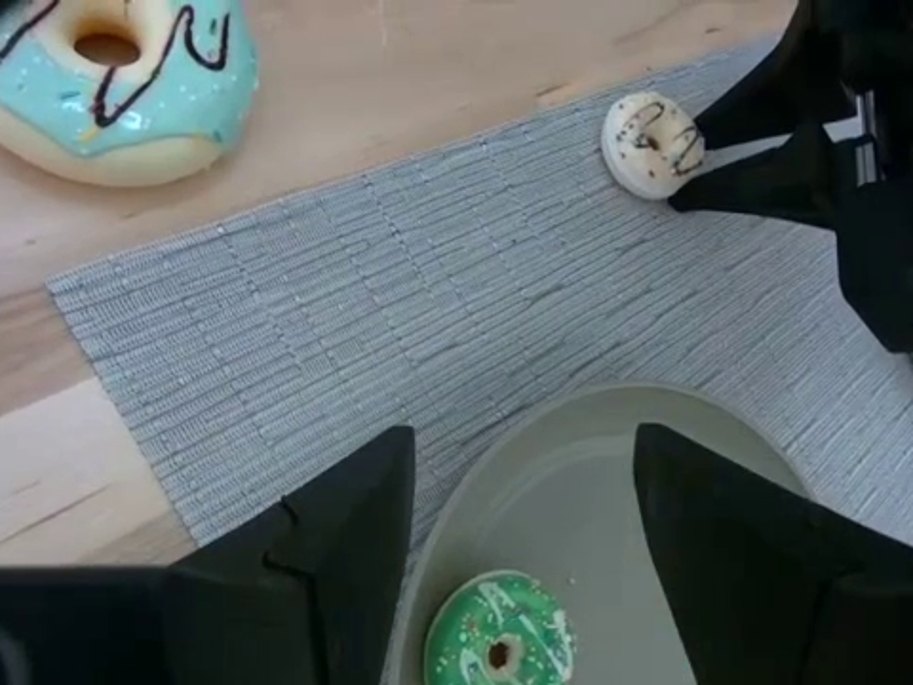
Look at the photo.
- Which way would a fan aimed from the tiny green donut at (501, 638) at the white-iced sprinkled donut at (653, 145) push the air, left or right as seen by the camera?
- Right.
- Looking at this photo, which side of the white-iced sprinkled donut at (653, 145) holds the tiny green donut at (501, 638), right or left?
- Left.
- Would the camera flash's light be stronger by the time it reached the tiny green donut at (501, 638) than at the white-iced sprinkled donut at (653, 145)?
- Yes.
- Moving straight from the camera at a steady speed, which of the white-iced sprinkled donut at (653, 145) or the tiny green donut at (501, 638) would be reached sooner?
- The tiny green donut.
